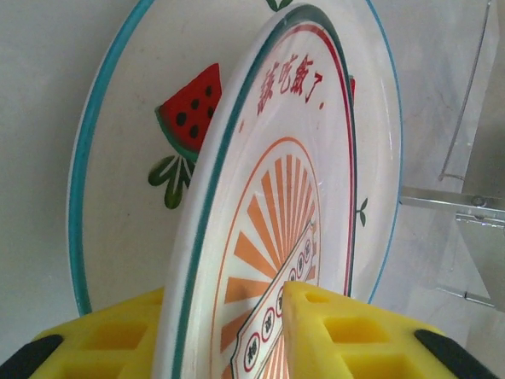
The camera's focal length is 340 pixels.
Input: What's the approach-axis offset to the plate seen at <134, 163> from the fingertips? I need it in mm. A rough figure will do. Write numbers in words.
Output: thirty-one millimetres
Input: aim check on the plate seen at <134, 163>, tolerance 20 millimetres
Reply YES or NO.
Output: NO
